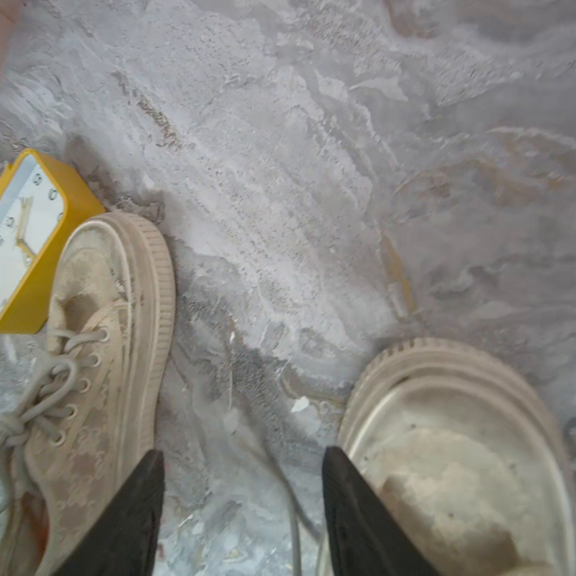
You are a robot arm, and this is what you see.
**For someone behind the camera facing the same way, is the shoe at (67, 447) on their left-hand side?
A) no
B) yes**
B

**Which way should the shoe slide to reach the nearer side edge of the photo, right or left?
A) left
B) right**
A

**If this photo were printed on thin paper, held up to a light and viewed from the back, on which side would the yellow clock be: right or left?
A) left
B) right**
B

